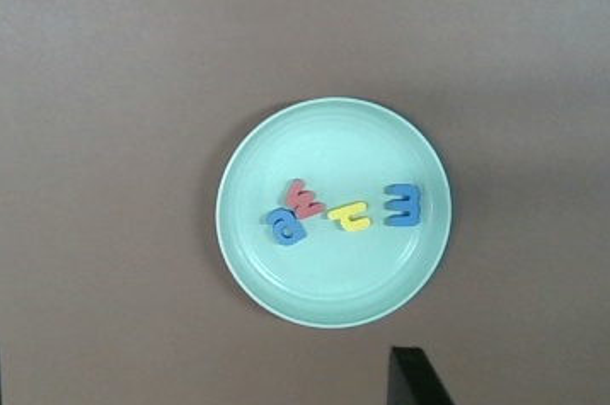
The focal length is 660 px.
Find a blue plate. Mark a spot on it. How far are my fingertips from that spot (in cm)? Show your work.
Where the fingertips would meet: at (195, 379), depth ≈ 16.4 cm
Blue plate: at (331, 268), depth ≈ 58.4 cm
Forward = object depth − fingertip depth = 58.4 − 16.4 = 42.0 cm
Right of the fingertips ≈ 9.4 cm
Down from the fingertips ≈ 6.0 cm
Straight-line distance = √(forward² + right² + down²) = √(42.0² + 9.4² + 6.0²) = 43.5 cm
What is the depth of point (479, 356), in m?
0.602
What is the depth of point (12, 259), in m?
0.585
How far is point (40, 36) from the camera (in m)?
0.565
